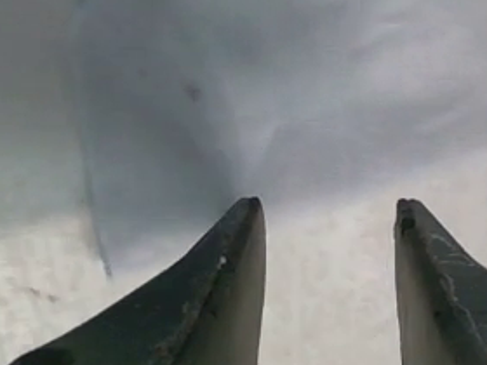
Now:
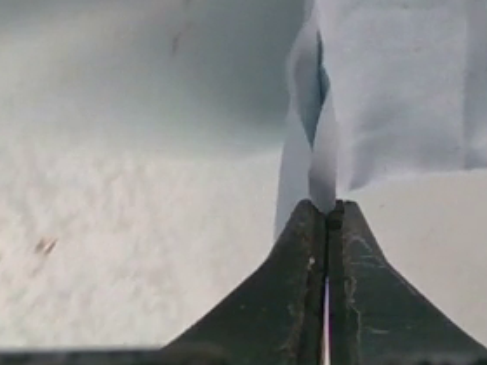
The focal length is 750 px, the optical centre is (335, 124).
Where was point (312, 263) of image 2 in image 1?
on the gripper
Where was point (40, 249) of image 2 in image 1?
out of view
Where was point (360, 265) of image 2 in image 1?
on the gripper
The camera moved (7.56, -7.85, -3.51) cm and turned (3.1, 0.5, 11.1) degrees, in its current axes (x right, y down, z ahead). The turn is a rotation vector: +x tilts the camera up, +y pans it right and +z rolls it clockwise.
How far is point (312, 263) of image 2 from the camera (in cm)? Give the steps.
Same point in image 1: it moves with the camera, so can't triangulate
Estimated depth ≈ 10.6 cm
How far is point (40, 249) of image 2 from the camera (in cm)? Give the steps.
Same point in image 1: out of view, so can't triangulate
Estimated depth ≈ 17.7 cm
